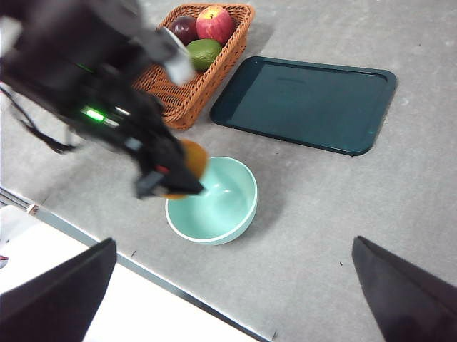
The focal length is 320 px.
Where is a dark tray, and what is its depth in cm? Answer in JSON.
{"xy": [307, 103], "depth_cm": 50.8}
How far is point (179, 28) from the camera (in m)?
0.61
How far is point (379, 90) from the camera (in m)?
0.48
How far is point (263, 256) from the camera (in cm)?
39.6
